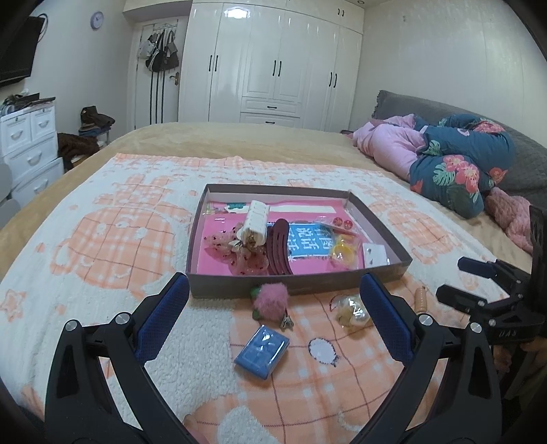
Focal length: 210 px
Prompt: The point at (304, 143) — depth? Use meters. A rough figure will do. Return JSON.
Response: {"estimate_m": 1.10}

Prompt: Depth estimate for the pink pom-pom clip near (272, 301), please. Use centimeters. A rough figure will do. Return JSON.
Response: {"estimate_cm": 19}

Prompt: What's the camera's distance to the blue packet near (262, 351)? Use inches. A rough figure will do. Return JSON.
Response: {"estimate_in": 6}

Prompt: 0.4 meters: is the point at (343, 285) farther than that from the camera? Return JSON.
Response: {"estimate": false}

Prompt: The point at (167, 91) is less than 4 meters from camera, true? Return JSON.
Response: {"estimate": true}

